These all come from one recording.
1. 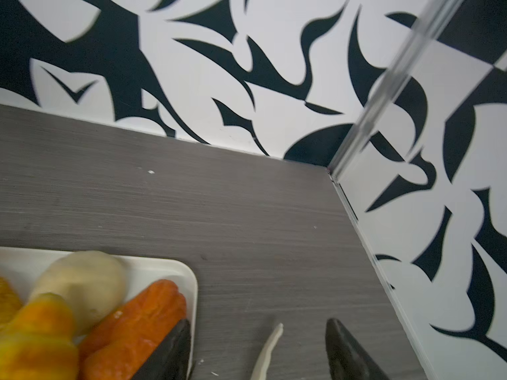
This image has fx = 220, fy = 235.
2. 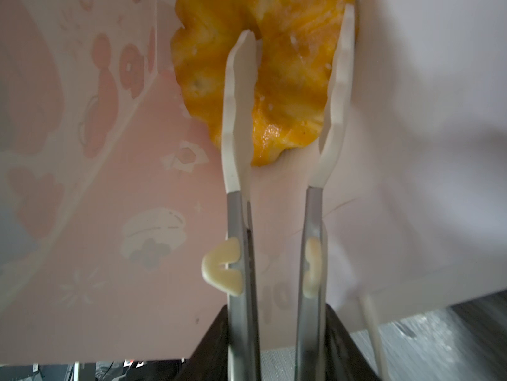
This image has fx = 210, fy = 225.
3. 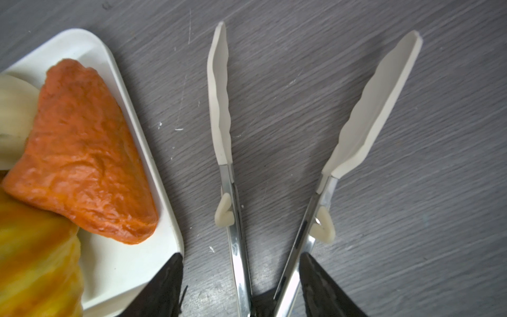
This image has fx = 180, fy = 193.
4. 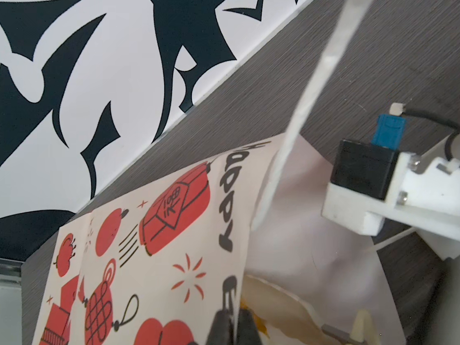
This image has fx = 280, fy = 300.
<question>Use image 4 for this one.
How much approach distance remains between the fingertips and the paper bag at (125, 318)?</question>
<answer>27mm.</answer>
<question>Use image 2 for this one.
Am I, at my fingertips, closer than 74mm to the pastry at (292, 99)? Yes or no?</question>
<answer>No.</answer>
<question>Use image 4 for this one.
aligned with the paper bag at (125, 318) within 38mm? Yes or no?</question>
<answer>No.</answer>
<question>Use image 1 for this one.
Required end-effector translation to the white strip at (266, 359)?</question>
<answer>Right 9mm, down 152mm, forward 75mm.</answer>
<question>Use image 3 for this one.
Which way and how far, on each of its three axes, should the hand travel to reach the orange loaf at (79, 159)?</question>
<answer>Left 103mm, up 37mm, forward 41mm.</answer>
